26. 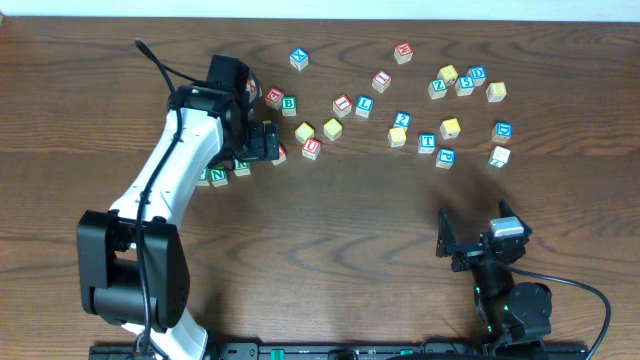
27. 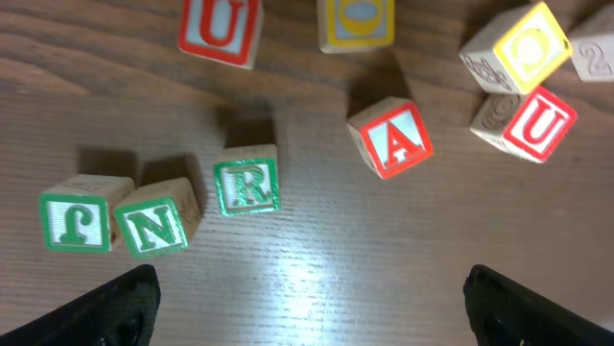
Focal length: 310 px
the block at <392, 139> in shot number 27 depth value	150 mm
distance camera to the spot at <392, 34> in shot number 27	137 mm
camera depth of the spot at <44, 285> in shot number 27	189 mm
